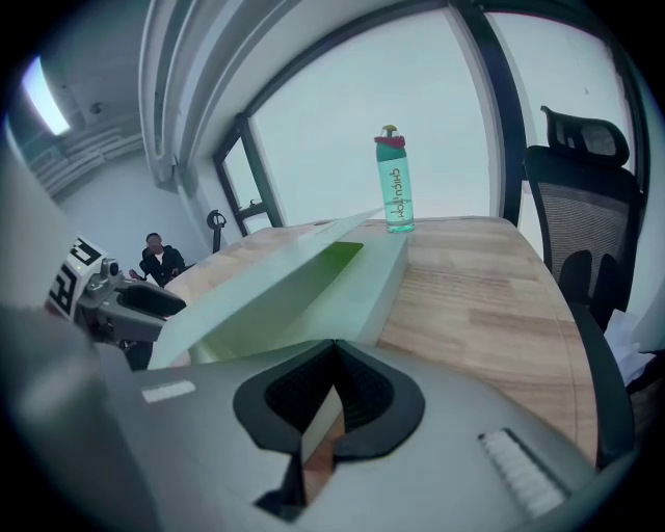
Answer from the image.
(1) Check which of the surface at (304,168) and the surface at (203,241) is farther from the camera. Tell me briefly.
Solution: Looks like the surface at (203,241).
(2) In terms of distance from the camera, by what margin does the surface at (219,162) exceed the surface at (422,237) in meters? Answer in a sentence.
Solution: My estimate is 1.15 meters.
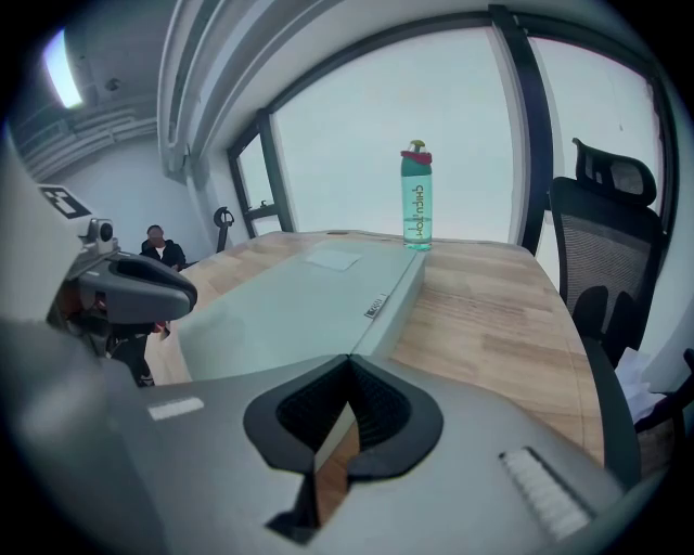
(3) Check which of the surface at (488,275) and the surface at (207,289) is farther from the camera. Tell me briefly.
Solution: Looks like the surface at (207,289).
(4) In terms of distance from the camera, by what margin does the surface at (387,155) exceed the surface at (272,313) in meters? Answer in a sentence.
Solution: My estimate is 0.55 meters.
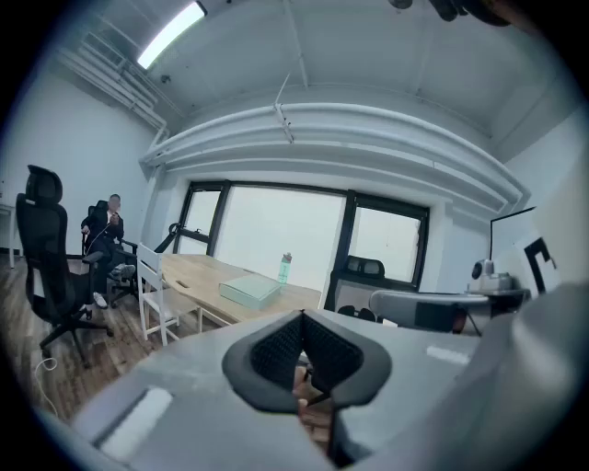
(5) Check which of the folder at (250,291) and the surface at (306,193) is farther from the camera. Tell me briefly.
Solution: Looks like the surface at (306,193).
